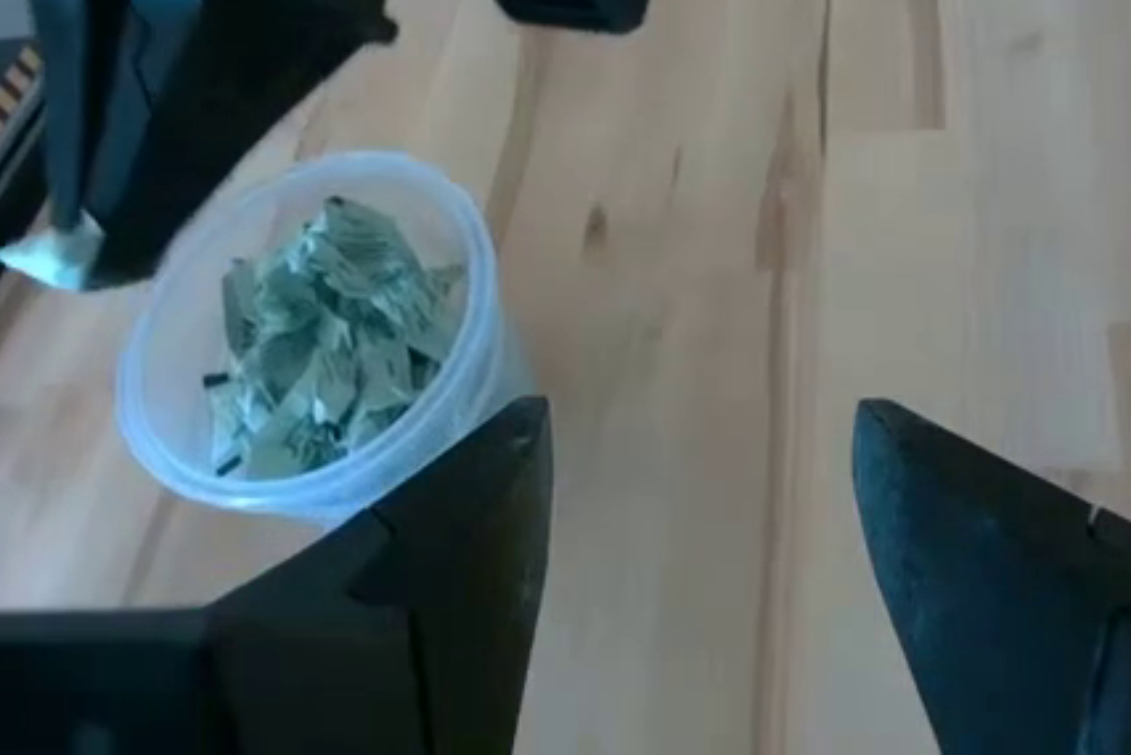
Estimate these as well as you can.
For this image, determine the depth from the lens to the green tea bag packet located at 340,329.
The depth is 9.1 in.
